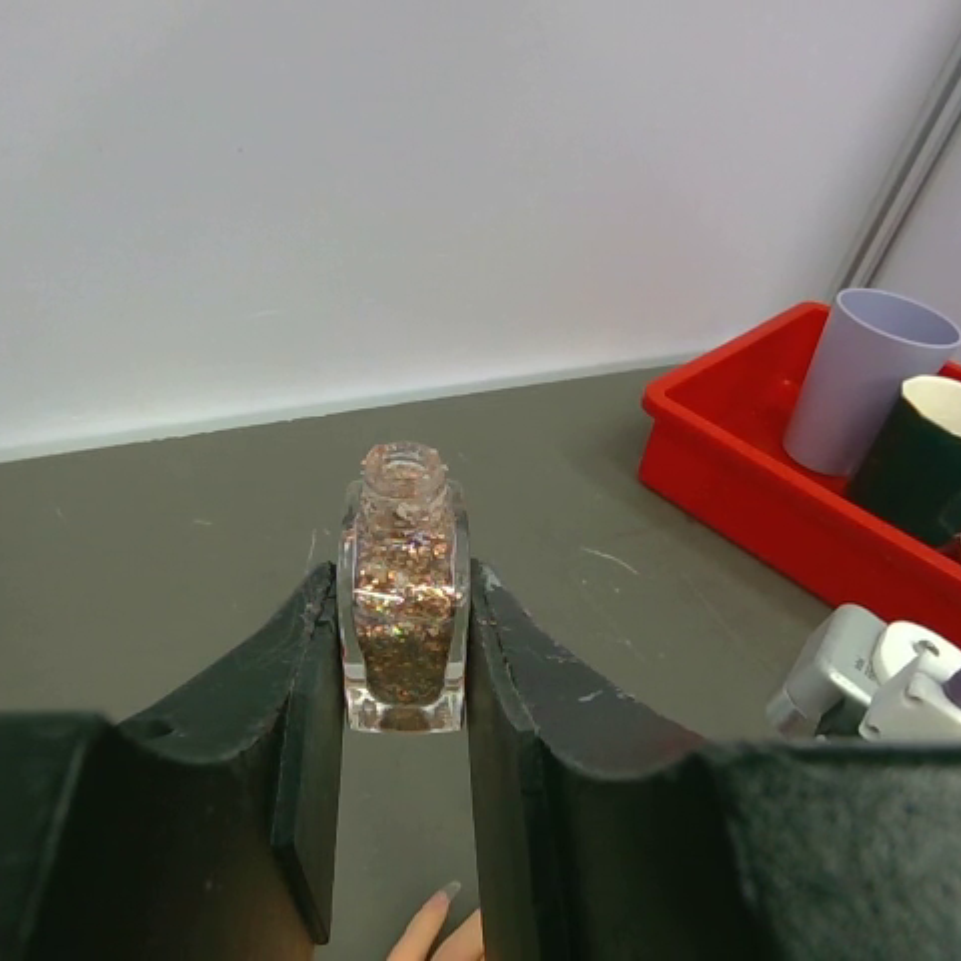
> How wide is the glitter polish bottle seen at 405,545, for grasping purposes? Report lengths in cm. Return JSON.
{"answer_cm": 2.0}
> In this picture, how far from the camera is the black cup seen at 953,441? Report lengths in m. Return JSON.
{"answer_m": 0.476}
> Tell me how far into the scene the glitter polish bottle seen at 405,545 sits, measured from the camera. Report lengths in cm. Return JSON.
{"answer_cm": 12.2}
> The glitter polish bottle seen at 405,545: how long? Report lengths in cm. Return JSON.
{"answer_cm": 4.7}
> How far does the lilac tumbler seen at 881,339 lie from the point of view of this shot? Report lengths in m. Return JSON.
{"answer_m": 0.540}
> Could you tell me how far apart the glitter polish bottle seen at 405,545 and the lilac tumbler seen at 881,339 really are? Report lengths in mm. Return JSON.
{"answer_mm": 546}
